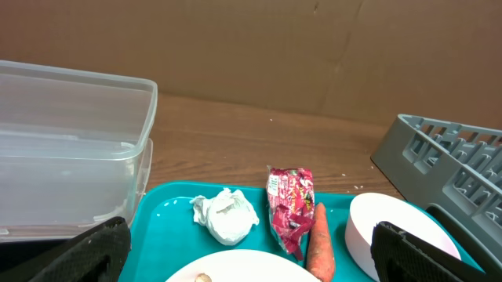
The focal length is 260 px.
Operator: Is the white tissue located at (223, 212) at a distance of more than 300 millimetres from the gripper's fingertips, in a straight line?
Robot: No
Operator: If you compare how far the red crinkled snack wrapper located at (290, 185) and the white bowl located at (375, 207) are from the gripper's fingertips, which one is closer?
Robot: red crinkled snack wrapper
